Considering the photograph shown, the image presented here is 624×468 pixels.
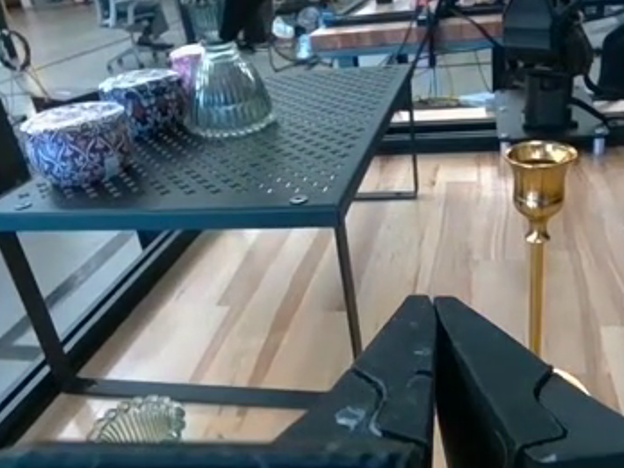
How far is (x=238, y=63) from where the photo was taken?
0.435 meters

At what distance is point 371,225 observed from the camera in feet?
1.873

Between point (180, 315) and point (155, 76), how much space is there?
0.186 metres

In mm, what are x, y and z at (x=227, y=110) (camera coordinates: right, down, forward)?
(-60, -89, 433)

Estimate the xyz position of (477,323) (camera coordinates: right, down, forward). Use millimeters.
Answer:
(26, 14, 89)

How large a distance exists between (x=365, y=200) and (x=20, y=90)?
382.0cm

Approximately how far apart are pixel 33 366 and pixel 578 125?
60.7cm

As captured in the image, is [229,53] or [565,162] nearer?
[565,162]

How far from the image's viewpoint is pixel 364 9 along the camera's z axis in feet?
6.343

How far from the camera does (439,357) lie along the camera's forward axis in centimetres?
8.5

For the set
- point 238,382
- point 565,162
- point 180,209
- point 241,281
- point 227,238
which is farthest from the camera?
point 227,238

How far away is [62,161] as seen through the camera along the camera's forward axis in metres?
0.367

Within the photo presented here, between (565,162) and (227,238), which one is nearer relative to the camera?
(565,162)

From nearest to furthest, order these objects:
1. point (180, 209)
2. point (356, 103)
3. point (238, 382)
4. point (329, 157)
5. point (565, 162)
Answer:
point (565, 162) → point (180, 209) → point (329, 157) → point (238, 382) → point (356, 103)

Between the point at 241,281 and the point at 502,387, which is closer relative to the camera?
the point at 502,387

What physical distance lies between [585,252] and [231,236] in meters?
0.334

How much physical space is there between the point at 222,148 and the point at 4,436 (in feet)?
0.738

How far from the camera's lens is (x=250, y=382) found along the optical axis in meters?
0.395

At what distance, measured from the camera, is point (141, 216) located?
329 mm

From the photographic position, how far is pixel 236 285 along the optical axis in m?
0.509

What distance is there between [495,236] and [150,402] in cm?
35.0

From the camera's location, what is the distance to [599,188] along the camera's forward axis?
56.4 centimetres

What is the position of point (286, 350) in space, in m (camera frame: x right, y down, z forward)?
(-0.016, 0.082, 0.418)
